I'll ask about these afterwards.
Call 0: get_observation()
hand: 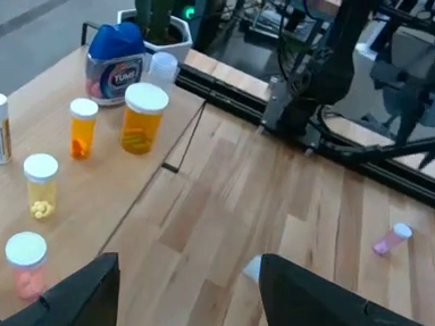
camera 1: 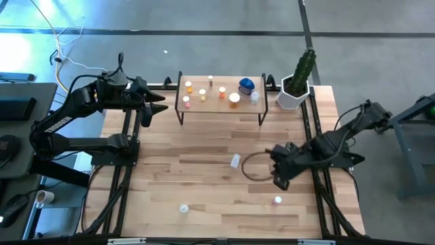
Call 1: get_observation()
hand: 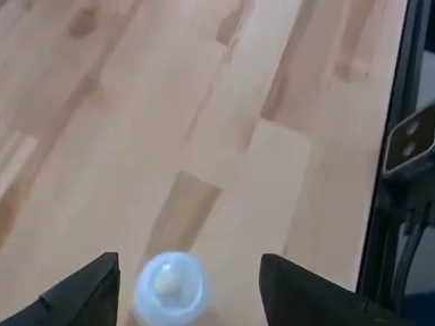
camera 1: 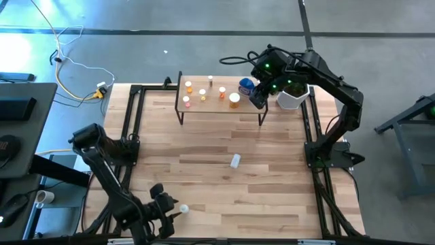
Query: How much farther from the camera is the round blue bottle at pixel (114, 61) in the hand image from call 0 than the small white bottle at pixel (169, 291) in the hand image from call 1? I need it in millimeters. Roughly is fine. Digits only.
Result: 252
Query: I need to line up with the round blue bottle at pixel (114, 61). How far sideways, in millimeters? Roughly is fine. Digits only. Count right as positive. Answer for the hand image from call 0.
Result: -67
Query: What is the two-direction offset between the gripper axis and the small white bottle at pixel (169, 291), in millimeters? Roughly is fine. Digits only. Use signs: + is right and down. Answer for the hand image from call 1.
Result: [-8, 33]
